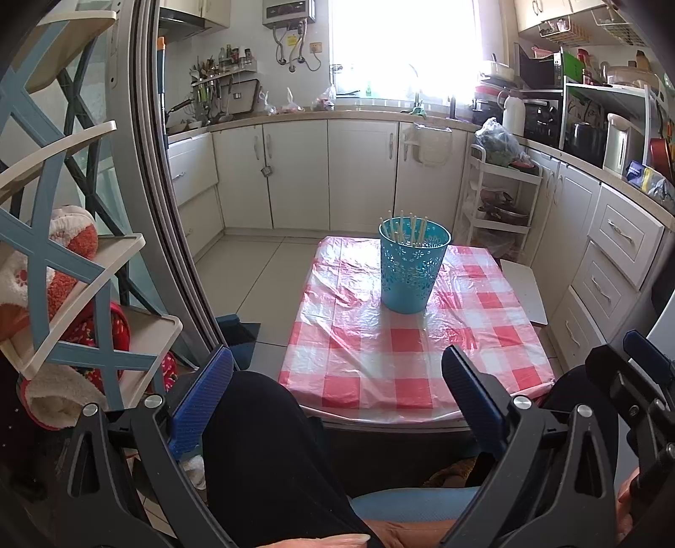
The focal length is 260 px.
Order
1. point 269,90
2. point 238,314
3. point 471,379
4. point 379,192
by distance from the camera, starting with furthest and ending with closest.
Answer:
point 269,90, point 379,192, point 238,314, point 471,379

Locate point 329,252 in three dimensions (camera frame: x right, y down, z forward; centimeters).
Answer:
(-1.7, -5.7, 68.7)

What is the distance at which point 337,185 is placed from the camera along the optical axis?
1.394 m

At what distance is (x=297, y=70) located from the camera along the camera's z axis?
4.662 feet

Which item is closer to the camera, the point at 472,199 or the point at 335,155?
the point at 472,199

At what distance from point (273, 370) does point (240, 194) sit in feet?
3.657

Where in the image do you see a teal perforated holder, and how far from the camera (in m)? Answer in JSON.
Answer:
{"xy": [411, 270], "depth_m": 0.434}

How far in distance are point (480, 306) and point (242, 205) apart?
1.477m

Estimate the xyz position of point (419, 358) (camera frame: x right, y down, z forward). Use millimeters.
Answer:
(142, 143, 410)

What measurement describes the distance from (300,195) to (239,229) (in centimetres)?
51.6

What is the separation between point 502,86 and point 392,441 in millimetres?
1898

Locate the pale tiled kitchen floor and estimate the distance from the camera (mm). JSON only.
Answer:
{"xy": [249, 274], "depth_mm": 1347}

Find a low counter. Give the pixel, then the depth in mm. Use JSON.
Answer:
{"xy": [418, 371], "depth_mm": 387}

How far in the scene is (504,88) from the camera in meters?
0.966

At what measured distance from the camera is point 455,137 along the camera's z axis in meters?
1.113

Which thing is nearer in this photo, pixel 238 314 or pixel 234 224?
pixel 238 314

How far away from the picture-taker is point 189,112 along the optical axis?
1498 mm

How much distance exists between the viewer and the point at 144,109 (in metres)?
0.265

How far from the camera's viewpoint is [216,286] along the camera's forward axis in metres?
1.262

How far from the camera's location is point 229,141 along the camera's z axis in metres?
1.297
